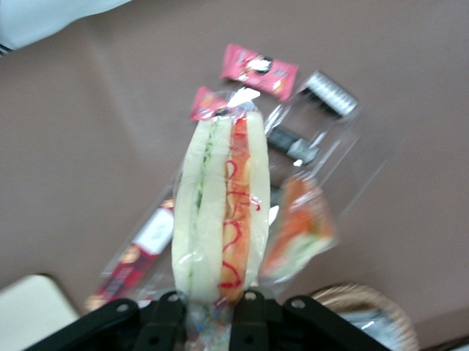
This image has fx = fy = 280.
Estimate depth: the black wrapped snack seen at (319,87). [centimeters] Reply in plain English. The depth of the black wrapped snack seen at (319,87) is 38.9 cm.
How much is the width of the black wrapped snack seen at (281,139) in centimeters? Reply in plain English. A gripper closing on the black wrapped snack seen at (281,139) needs an opening of about 3.2 cm.
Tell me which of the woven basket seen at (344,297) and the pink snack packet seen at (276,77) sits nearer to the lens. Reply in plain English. When the woven basket seen at (344,297) and the pink snack packet seen at (276,77) are compared by distance to the camera, the closer is the pink snack packet.
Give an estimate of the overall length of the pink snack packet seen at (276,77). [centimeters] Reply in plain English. The longest side of the pink snack packet seen at (276,77) is approximately 12.2 cm.
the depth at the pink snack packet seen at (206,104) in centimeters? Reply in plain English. The pink snack packet seen at (206,104) sits 47.2 cm from the camera.
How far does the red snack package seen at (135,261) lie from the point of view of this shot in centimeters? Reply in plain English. In camera coordinates, the red snack package seen at (135,261) has a depth of 46.0 cm.
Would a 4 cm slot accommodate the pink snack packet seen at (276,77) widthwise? nope
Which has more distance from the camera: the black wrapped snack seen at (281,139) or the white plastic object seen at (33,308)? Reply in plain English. Between the white plastic object seen at (33,308) and the black wrapped snack seen at (281,139), the one lying at greater depth is the white plastic object.
